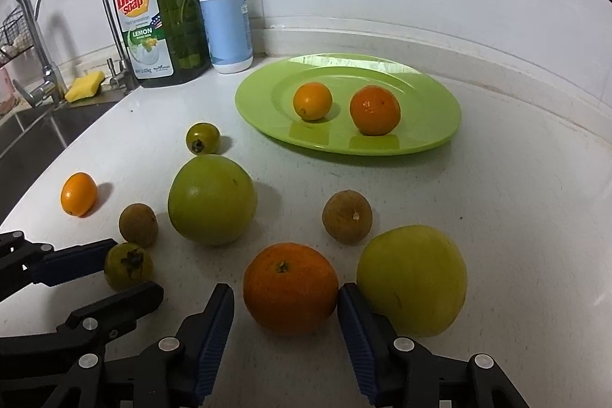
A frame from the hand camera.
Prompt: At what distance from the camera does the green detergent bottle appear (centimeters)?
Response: 26cm

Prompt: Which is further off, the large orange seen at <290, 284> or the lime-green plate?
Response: the lime-green plate

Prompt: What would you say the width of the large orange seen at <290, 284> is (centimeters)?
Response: 4cm

